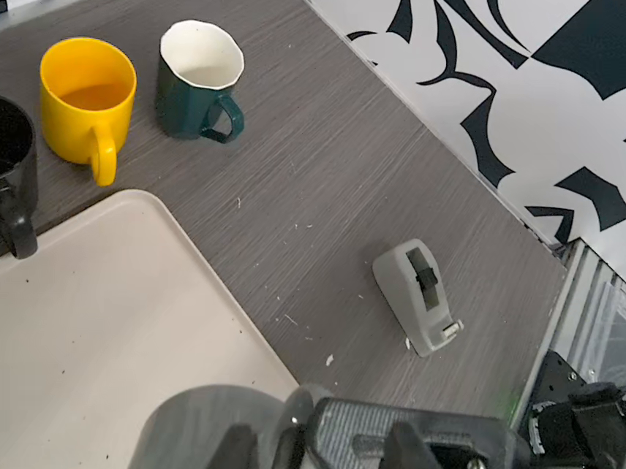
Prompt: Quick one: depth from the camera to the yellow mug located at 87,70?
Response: 48.5 cm.

